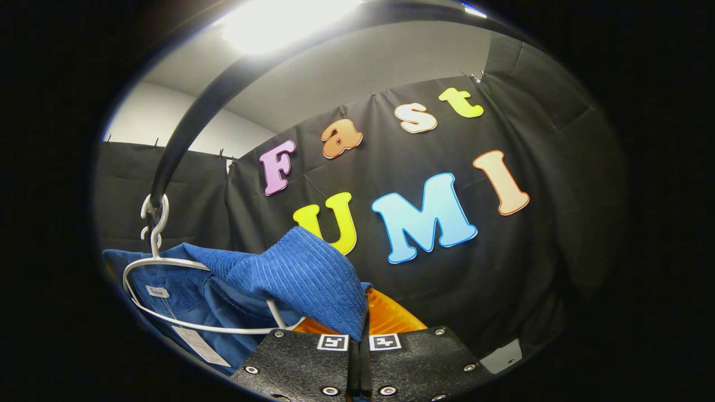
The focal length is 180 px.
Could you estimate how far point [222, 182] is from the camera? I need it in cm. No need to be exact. 97 cm
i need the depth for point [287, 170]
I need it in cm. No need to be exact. 84 cm
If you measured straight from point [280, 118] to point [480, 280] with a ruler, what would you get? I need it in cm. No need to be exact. 300 cm
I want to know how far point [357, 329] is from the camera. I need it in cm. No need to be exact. 8 cm
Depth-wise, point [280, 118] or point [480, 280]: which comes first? point [480, 280]
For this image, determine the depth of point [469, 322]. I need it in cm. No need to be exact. 45 cm
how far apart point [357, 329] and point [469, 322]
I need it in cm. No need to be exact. 72 cm
